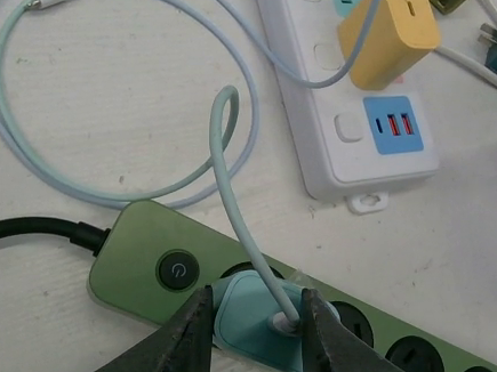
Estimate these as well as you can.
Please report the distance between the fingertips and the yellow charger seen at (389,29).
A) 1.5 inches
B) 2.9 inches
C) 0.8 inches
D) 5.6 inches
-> D) 5.6 inches
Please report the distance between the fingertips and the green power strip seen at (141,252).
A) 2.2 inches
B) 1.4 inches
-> A) 2.2 inches
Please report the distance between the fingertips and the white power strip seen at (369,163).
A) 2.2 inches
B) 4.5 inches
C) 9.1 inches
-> B) 4.5 inches
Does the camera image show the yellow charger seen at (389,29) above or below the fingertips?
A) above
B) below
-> A) above
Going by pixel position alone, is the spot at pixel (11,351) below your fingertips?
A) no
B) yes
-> B) yes
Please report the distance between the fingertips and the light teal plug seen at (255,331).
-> 0.5 inches
